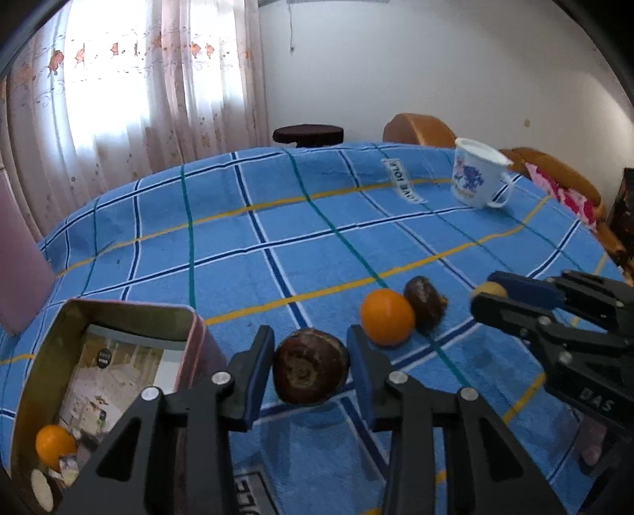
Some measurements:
Quick one: depth of the tin at (130, 313) (cm)? Digits only.
13.0
What is the Euclidean distance between the tin at (130, 313) and the dark brown fruit at (310, 369) (cm)? Digits only.
12.5
How much farther from the camera is the spot at (408, 258) than the dark brown fruit at (310, 369) (cm)? Digits only.
11.6
The spot at (483, 349) is how far from the camera (cm)? Digits only.
14.1
For this image, is the spot at (359, 241) less than 50 cm away from the camera? True or false?
true
The spot at (362, 439) — depth (cm)? Digits only.
10.8
When you look at this picture and think about how far things are from the camera, which would you say is nearer, the spot at (352, 466) or the spot at (348, 220)?
spot at (352, 466)
